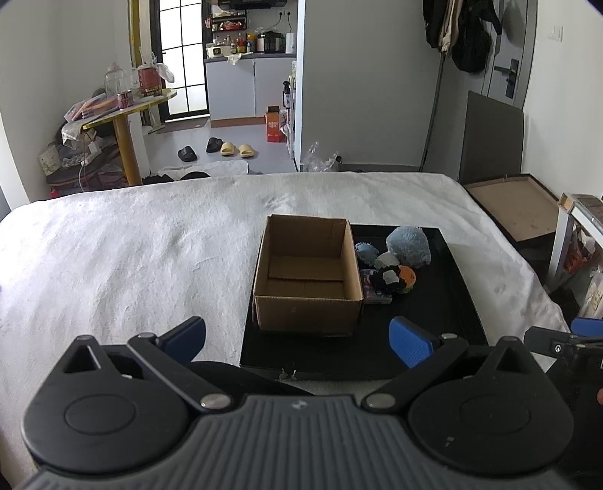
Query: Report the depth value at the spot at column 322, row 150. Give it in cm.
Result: Maybe 161.4 cm.
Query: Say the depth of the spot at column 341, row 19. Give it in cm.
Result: Its depth is about 112.3 cm.
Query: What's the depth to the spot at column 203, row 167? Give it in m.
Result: 1.744 m, roughly.
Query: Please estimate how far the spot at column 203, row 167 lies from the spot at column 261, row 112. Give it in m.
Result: Around 1.049 m.
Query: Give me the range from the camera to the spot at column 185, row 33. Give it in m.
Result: I'd estimate 2.106 m.
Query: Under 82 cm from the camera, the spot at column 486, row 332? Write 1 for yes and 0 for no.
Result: 1
